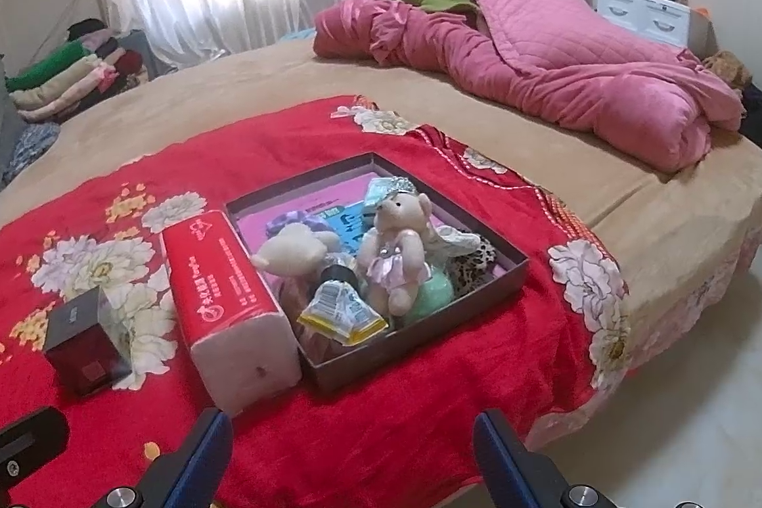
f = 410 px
Splitting the photo down the middle, which half would be wrong to throw away if the dark box @ (x=89, y=342) is needed, left or right?

Left

The dark box @ (x=89, y=342) would fall on which page of a book spread, right or left, if the image is printed as-is?

Left

